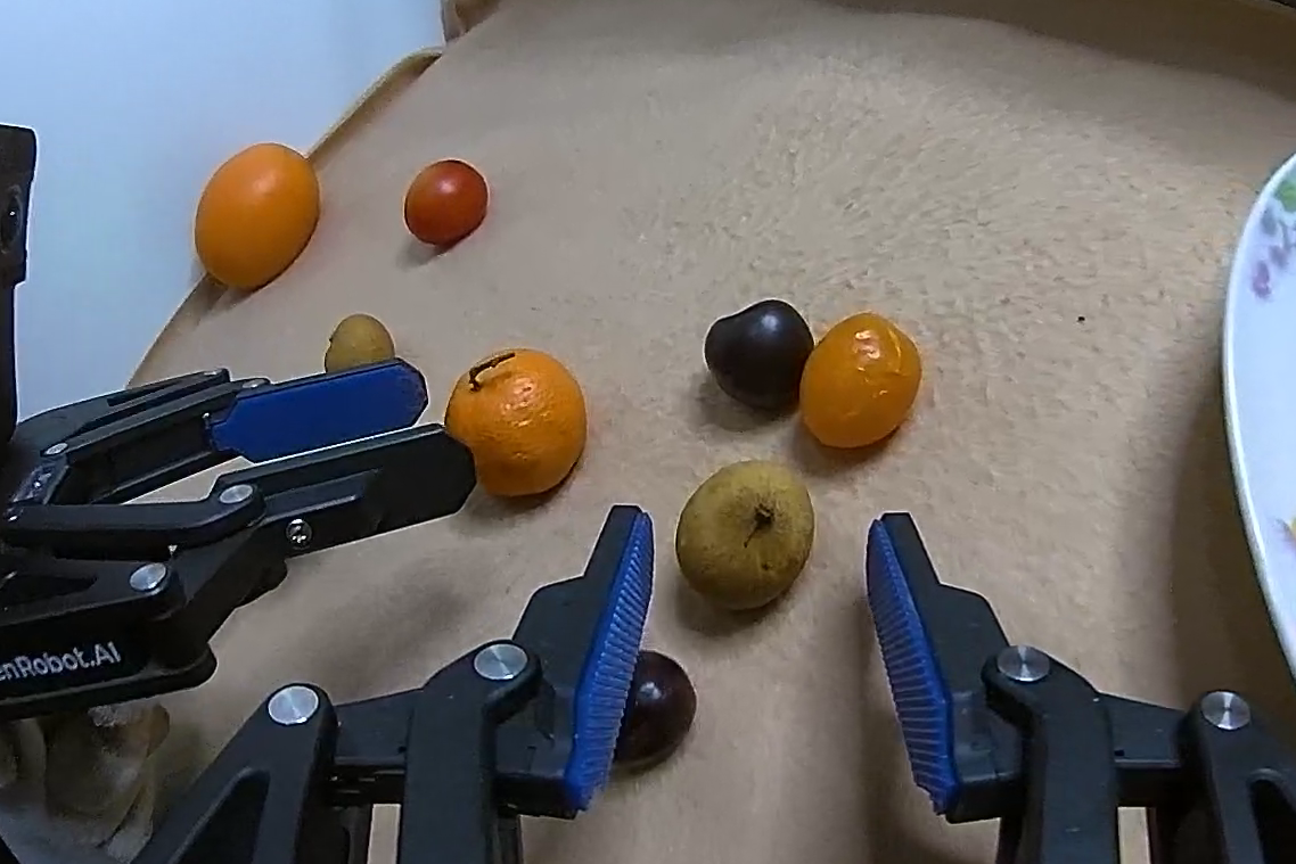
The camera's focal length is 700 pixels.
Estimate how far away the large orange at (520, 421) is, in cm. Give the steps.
True span ≈ 3.5 cm
Opposite edges: (483, 360), (558, 482)
Apparent span = √((558 - 483)² + (482 - 360)²) = 143 px
Depth = focal length × true span / apparent span = 700 × 3.5 / 143 = 17.1 cm
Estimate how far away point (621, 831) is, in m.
0.115
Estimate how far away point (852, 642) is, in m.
0.127
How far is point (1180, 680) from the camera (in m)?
0.101
